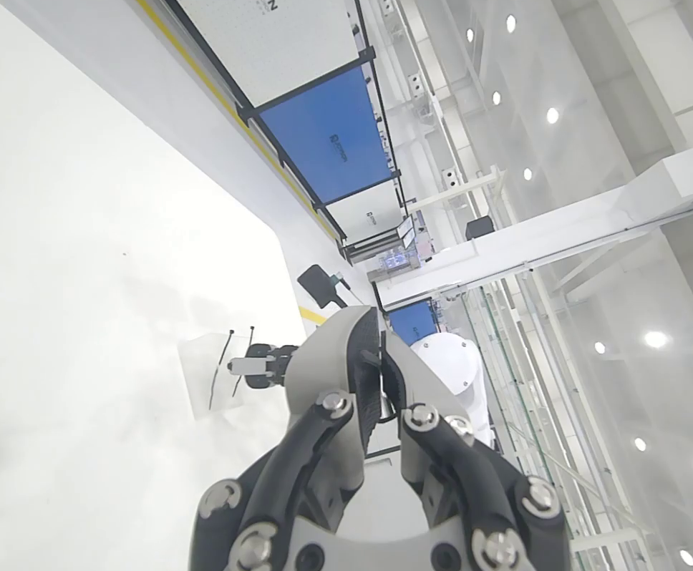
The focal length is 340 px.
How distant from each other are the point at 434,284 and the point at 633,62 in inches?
95.71

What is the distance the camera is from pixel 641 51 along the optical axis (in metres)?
2.499

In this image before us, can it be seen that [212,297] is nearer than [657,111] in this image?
Yes

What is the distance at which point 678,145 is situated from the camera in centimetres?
234.0

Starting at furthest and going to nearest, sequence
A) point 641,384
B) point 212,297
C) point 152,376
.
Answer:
point 641,384 → point 212,297 → point 152,376

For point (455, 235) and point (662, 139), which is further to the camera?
point (455, 235)

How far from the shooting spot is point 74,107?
383 mm

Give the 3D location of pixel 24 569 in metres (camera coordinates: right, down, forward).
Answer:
(-0.202, 0.176, 0.188)

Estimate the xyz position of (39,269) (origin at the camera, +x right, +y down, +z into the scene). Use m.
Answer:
(-0.248, -0.012, 0.286)

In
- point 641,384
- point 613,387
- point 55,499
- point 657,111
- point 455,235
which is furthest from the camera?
point 455,235

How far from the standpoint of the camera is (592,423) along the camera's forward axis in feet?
12.892

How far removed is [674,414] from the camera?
2.806m

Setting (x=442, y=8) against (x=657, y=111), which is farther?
(x=442, y=8)

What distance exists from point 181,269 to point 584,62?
4295 millimetres

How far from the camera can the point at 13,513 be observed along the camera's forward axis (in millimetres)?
199

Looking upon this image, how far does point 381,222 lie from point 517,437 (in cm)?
411.2

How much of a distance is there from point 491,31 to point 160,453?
5667 millimetres

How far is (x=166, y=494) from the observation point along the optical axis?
29.7 cm

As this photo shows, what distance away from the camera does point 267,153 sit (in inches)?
94.88

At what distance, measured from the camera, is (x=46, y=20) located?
1.098 m

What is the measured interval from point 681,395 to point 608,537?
233.6cm

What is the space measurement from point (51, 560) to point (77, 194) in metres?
0.310

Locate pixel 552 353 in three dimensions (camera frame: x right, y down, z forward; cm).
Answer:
(303.2, 99.5, 442.7)
